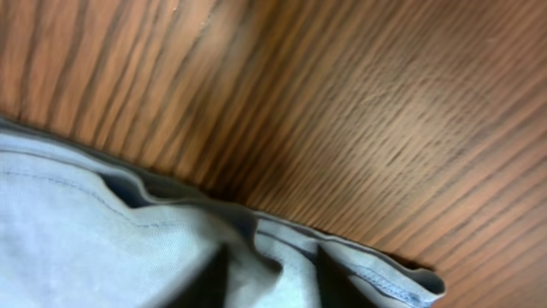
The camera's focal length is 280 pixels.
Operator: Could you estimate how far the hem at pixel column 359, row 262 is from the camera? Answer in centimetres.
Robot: About 12.6 cm.
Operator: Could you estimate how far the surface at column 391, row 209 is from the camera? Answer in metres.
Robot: Looks like 0.116 m.
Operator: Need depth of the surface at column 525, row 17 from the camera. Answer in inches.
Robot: Approximately 3.1 in.
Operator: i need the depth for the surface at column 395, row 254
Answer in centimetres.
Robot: I'd say 12.9 cm.
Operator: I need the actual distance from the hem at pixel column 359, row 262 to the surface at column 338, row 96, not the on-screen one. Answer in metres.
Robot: Somewhere around 0.079 m.
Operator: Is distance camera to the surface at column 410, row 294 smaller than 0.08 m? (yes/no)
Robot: No.
